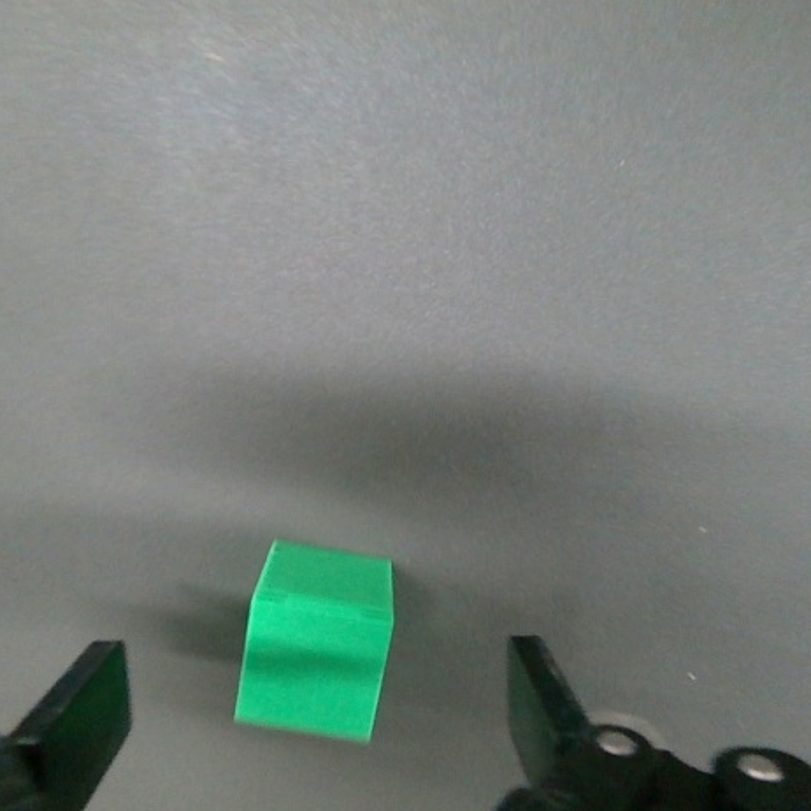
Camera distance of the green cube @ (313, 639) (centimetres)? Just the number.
16.2
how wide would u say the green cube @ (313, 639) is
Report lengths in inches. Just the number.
1.3
